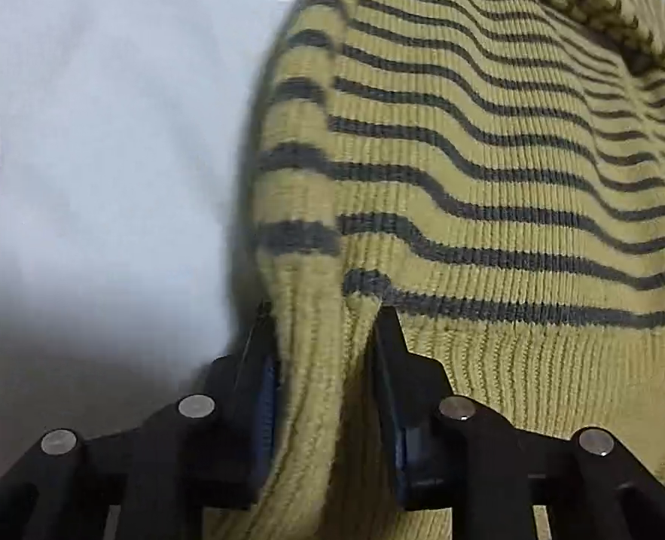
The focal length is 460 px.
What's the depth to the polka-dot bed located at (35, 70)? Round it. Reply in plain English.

About 11 cm from the camera.

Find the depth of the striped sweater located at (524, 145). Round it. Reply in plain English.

It's roughly 16 cm from the lens.

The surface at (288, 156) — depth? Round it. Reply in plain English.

Somewhere near 11 cm.

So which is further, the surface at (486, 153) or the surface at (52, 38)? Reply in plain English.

The surface at (486, 153) lies farther out.

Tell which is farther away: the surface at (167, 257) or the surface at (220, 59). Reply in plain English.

The farther one is the surface at (220, 59).

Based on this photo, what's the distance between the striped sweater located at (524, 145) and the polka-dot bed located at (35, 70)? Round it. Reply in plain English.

Looks like 17 cm.

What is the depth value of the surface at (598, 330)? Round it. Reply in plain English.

Roughly 14 cm from the viewpoint.

